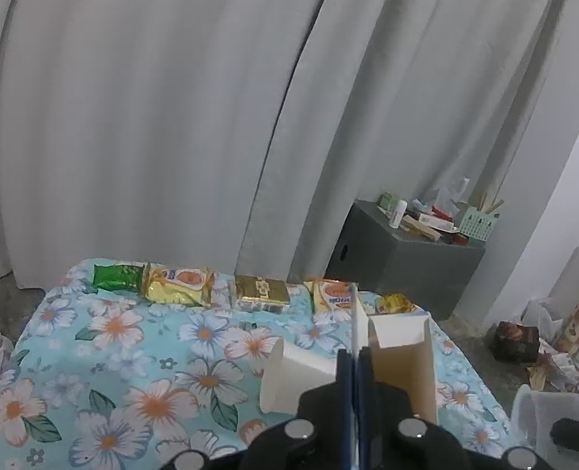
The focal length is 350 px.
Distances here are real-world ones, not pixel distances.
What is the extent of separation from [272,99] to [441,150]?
0.76m

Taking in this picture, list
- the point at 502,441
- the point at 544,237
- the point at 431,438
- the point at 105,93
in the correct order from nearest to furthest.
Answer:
the point at 431,438 → the point at 502,441 → the point at 105,93 → the point at 544,237

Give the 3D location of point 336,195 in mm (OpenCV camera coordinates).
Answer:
(147, -129, 1116)

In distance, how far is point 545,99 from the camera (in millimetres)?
1142

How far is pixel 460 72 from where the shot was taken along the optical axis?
110.9 cm

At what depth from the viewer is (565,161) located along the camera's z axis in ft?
3.47

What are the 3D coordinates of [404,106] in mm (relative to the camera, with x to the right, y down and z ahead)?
(380, -459, 1115)

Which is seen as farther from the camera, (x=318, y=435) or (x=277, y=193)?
(x=277, y=193)

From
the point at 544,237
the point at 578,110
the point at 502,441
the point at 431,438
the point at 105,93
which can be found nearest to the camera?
the point at 431,438

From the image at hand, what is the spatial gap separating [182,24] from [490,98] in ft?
3.90

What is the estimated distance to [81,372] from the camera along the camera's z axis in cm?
24.6

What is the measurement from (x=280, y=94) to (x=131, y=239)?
22.03 inches

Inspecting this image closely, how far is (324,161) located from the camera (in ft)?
3.30

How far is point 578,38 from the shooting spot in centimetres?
95.2

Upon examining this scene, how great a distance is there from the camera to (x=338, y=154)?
107.0 cm

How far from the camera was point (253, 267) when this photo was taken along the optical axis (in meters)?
1.14

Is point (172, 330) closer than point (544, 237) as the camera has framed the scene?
Yes

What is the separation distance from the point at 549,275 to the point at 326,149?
1.34 meters

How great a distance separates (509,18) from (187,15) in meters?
1.21

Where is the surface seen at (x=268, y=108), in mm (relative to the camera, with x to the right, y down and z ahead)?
(-64, -338, 895)

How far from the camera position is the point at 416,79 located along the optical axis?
42.17 inches

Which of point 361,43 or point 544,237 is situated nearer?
point 361,43

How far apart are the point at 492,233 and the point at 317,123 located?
939 millimetres
